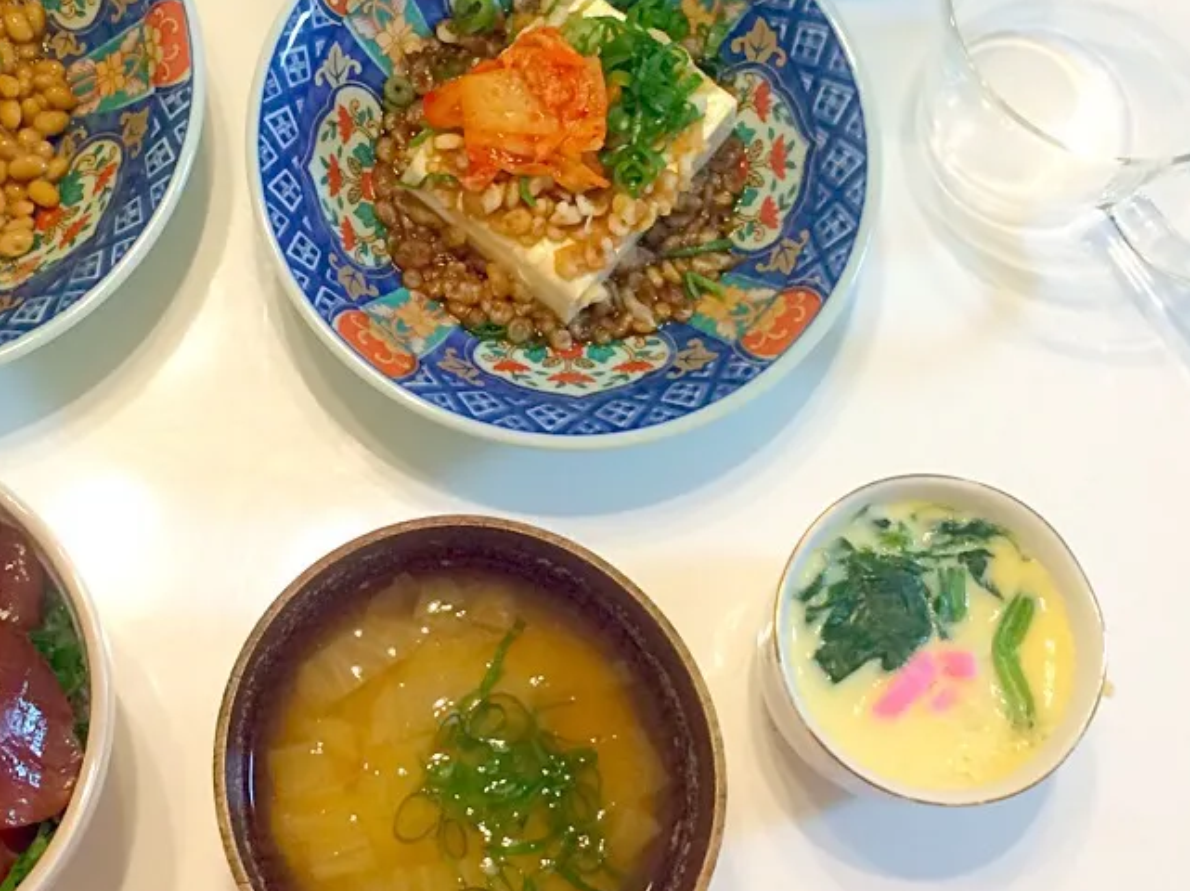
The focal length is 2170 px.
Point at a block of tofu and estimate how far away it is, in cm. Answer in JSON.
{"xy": [544, 253], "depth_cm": 49.8}
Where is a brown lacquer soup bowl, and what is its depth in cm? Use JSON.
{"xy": [463, 778], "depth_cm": 45.6}
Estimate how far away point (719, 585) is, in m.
0.499
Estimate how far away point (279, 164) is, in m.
0.500
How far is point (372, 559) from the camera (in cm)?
45.3
